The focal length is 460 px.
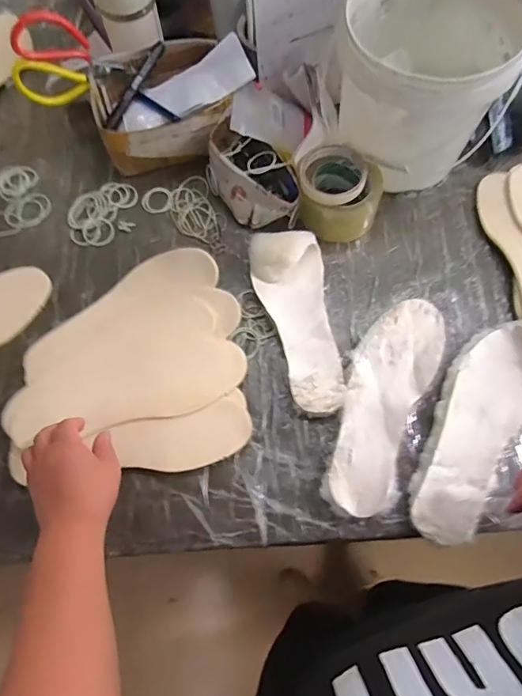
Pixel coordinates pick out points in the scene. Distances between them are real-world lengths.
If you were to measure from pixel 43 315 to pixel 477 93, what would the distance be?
23.70 inches

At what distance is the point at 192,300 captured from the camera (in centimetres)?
59.8

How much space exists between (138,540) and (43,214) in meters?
0.473

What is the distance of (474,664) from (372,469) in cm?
29.1

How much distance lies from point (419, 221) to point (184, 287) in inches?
13.49

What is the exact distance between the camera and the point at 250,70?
2.017ft

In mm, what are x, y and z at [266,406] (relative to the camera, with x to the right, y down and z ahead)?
(7, 73, 572)

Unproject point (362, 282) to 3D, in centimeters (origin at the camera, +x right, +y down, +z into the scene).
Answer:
(13.7, -8.8, 62.4)

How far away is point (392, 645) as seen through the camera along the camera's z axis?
0.817 ft

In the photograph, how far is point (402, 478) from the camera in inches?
20.87

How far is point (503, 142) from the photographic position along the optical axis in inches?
25.90

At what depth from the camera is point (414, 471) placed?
0.529 m

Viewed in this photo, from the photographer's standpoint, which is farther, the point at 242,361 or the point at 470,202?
the point at 470,202

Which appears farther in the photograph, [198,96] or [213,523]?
[198,96]

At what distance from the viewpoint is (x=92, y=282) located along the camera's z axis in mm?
641

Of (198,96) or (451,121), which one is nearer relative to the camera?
(451,121)

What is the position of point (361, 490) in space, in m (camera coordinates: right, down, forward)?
(0.111, 0.157, 0.509)

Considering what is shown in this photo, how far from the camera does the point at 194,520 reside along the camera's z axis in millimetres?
524

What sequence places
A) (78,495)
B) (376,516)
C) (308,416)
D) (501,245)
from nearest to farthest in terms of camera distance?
(78,495)
(376,516)
(308,416)
(501,245)

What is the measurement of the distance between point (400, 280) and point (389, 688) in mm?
488

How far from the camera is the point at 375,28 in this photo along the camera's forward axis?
0.574 meters

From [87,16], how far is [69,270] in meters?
0.496

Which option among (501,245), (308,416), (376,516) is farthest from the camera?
(501,245)
